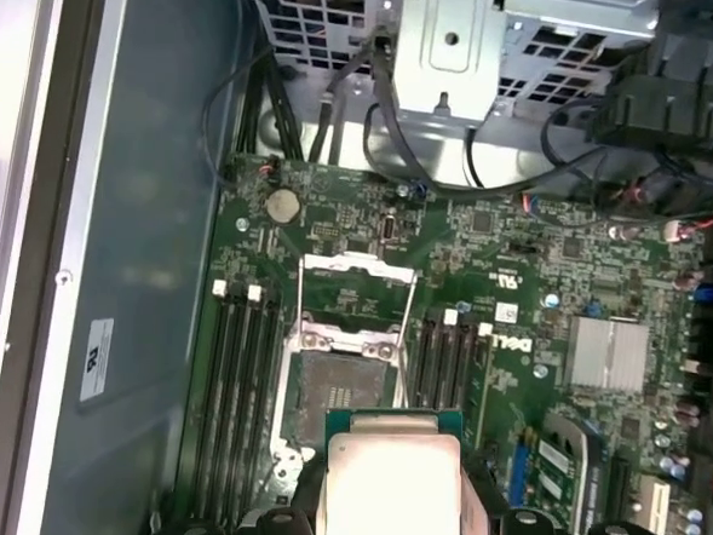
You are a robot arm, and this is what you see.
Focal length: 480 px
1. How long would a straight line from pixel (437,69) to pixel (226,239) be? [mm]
159
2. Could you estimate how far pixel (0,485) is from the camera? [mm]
141
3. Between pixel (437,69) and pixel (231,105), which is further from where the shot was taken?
pixel (231,105)
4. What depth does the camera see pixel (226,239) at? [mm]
301
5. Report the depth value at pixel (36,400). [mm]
144
